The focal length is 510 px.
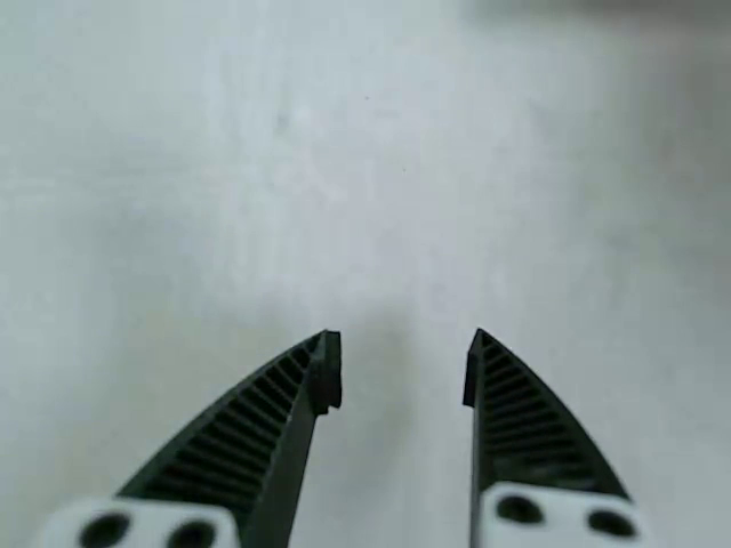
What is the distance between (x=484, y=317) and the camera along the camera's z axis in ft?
0.511

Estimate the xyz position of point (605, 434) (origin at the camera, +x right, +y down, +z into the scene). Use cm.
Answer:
(6.6, 4.4, 14.2)

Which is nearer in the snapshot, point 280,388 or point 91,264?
point 280,388

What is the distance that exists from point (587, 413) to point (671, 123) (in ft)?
0.309

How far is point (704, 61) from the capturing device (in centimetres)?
16.6

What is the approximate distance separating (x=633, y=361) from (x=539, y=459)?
0.077m

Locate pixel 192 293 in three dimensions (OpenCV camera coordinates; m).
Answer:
(-0.059, 0.007, 0.174)

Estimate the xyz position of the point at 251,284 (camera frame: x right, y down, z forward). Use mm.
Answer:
(-38, 4, 172)

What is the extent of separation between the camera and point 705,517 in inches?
5.21

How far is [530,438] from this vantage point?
8.9 centimetres

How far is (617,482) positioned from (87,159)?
20.1cm

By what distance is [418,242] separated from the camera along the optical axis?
0.166 m

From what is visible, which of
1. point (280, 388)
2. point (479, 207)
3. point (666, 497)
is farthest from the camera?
point (479, 207)

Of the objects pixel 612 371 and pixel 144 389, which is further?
pixel 144 389

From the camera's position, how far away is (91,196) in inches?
7.56

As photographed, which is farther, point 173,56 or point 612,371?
point 173,56

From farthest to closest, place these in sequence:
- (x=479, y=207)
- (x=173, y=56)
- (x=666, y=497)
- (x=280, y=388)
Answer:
(x=173, y=56) → (x=479, y=207) → (x=666, y=497) → (x=280, y=388)

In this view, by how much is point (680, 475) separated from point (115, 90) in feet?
0.757

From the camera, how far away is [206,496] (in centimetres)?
7.9

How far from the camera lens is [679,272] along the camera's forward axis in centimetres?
15.0

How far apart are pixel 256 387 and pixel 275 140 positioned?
0.107 m

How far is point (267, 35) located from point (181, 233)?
84mm

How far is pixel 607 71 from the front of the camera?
17.1cm
